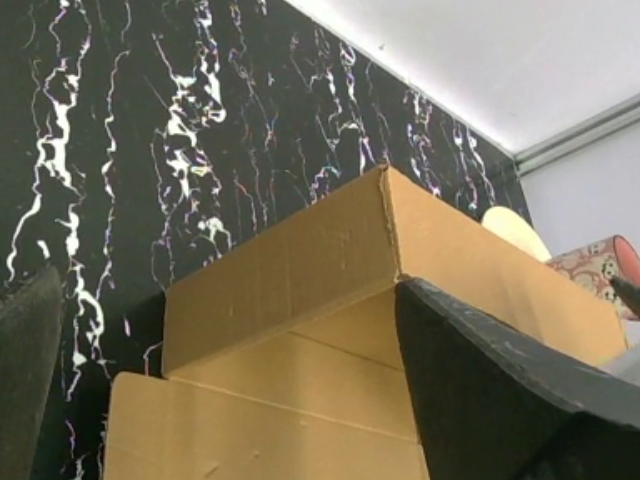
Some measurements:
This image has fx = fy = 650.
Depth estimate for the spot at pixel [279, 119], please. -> 59.3 centimeters.
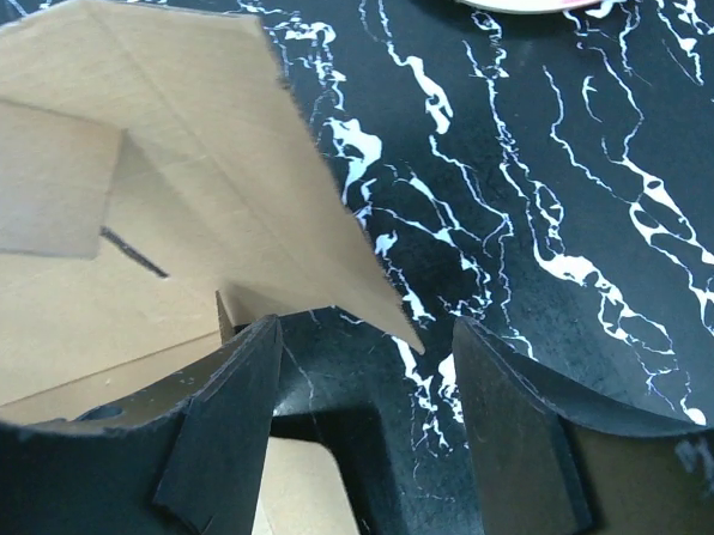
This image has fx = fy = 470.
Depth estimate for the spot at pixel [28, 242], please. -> 13.8 centimeters.
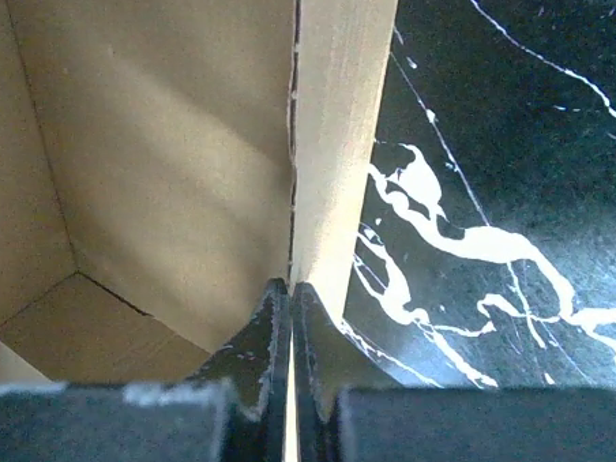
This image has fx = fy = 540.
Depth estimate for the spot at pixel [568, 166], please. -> 12.9 centimeters.
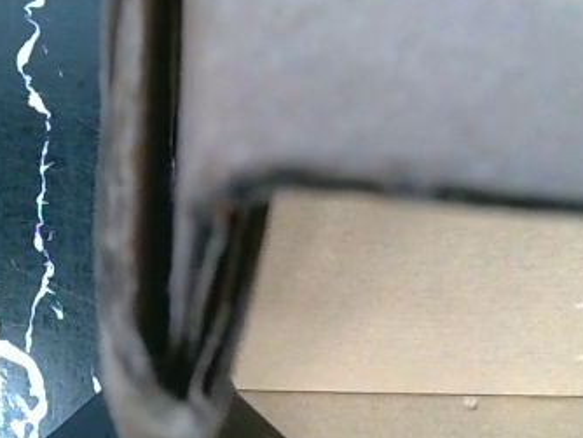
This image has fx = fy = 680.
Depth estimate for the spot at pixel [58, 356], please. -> 20.0 centimeters.
